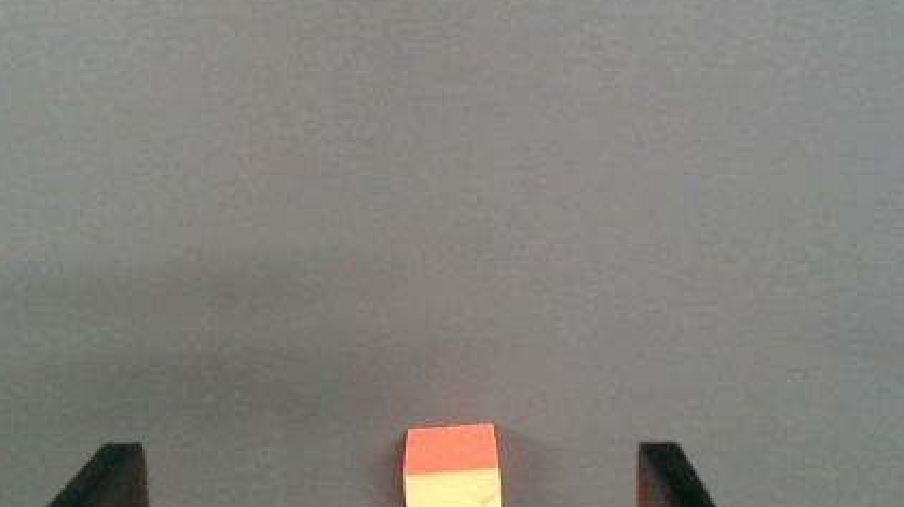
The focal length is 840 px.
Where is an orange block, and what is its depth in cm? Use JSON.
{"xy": [452, 460], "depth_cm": 53.8}
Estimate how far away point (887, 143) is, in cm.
54.4
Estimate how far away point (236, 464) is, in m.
0.59
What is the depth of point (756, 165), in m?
0.55
